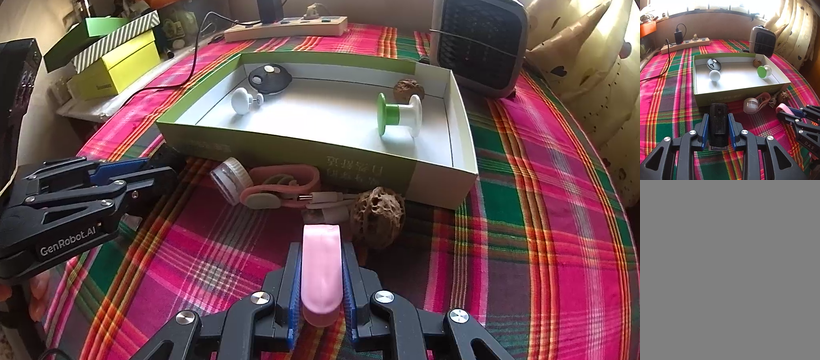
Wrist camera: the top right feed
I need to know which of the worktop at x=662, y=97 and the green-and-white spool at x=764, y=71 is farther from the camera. The green-and-white spool sits farther back.
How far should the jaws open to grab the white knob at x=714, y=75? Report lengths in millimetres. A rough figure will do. About 24 mm.
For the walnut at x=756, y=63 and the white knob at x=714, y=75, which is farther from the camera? The walnut, by depth.
